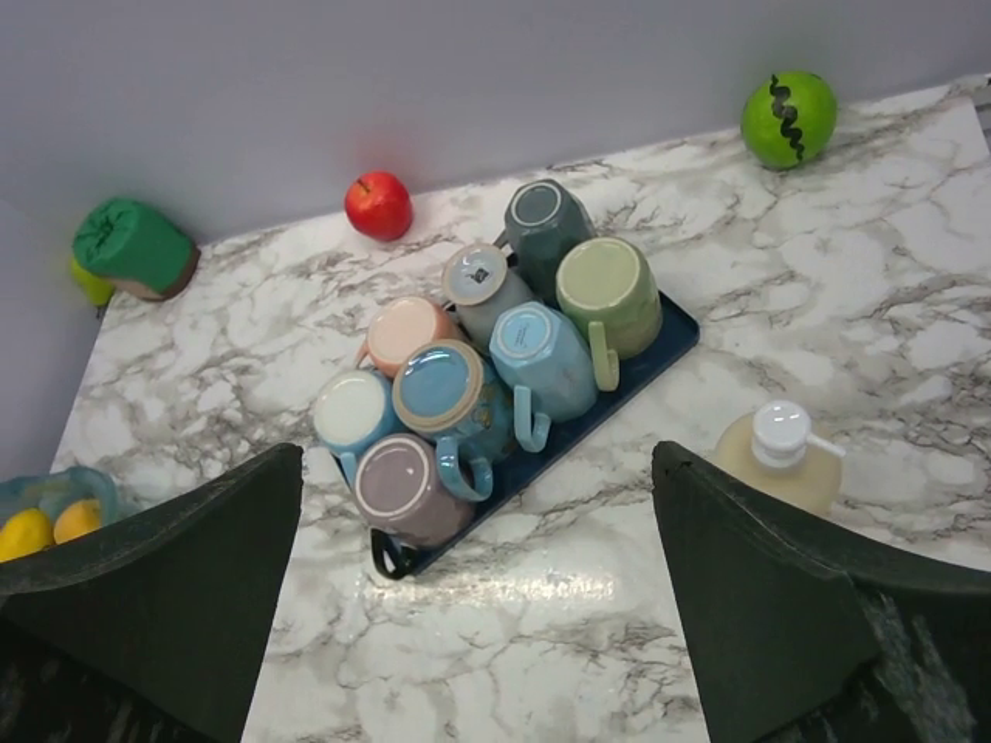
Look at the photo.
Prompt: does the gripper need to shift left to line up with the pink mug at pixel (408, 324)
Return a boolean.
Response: True

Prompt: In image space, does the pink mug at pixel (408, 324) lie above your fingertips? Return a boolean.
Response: True.

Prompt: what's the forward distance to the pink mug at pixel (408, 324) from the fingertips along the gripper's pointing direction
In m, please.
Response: About 0.33 meters.

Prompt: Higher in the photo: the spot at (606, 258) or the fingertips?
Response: The spot at (606, 258).

